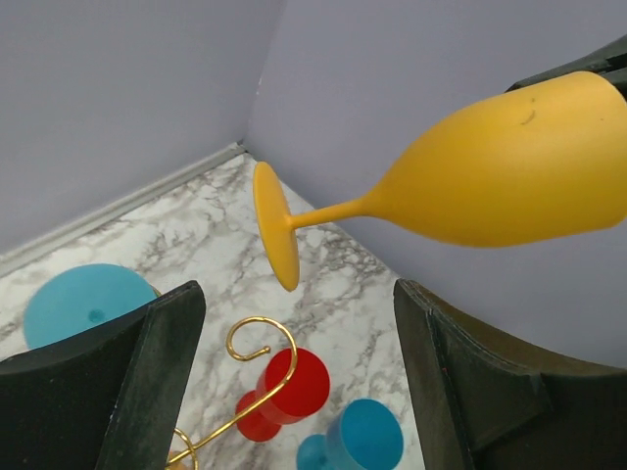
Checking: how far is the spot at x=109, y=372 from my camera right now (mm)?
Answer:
Approx. 80 mm
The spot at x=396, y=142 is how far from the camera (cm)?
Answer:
Approx. 75.1 cm
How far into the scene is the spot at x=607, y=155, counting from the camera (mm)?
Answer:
Approx. 158 mm
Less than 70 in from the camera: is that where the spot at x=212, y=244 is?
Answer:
Yes
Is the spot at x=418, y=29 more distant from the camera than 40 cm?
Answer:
Yes
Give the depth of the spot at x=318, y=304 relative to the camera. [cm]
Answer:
Approx. 73.9 cm
